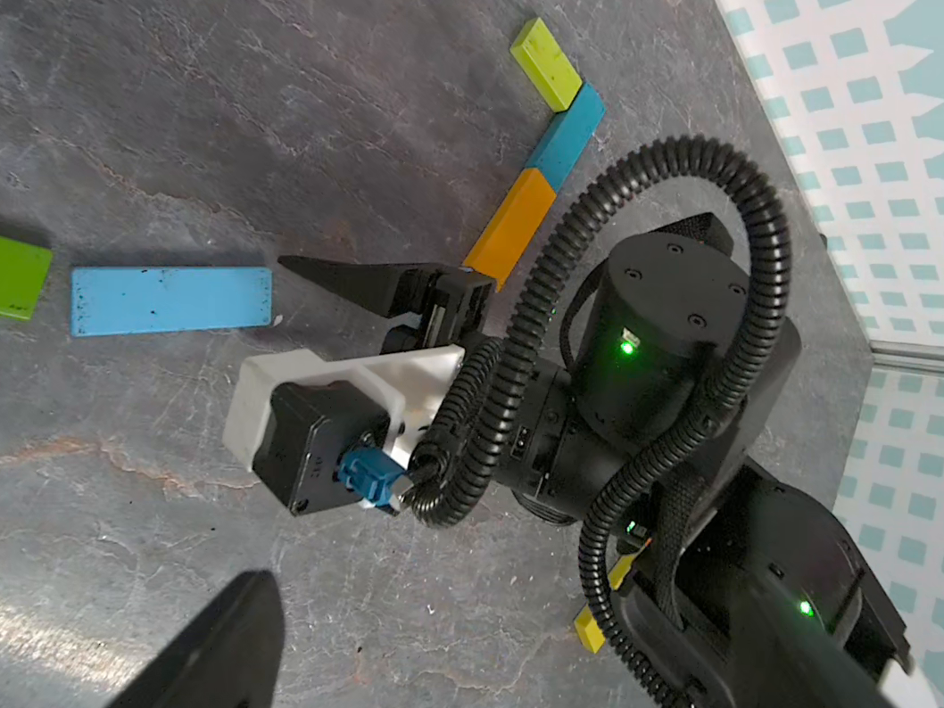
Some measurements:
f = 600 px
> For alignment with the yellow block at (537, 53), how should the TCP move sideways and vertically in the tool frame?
right: 2.8 cm / up: 2.3 cm
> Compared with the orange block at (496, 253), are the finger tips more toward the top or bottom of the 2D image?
bottom
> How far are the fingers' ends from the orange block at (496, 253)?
about 32.7 cm
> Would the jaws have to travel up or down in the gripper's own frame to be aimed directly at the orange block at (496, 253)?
down
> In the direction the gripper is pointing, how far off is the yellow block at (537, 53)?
about 39.5 cm
